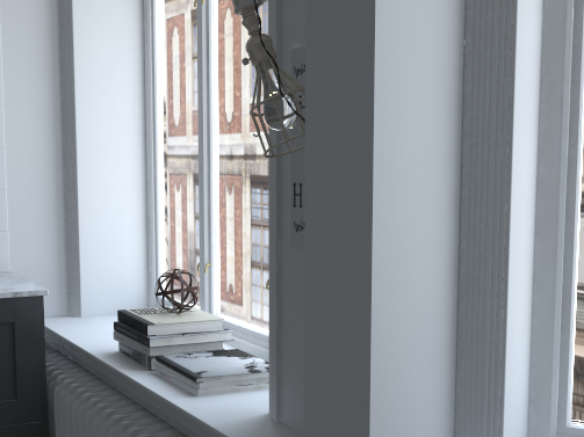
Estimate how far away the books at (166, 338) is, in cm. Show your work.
Edge pixels: (114, 333), (230, 340)
True span ≈ 38.2 cm
Span in the image = sqrt((230 - 114)^2 + (340 - 333)^2) = 116 px
Focal length ≈ 1030 px
Distance = focal length * true span / span in the image = 1030 * 38.2 / 116 = 339.2 cm
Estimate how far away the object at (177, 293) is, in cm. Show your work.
Edge pixels: (177, 268), (177, 313)
True span ≈ 14.7 cm
Span in the image = 313 - 268 = 45 px
Distance = focal length * true span / span in the image = 1030 * 14.7 / 45 = 336.5 cm
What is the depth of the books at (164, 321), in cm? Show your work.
Edge pixels: (118, 321), (222, 321)
True span ≈ 34.2 cm
Span in the image = 222 - 118 = 104 px
Distance = focal length * true span / span in the image = 1030 * 34.2 / 104 = 338.7 cm
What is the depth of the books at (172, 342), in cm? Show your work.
Edge pixels: (114, 338), (232, 340)
True span ≈ 39.0 cm
Span in the image = sqrt((232 - 114)^2 + (340 - 338)^2) = 118 px
Distance = focal length * true span / span in the image = 1030 * 39.0 / 118 = 340.4 cm
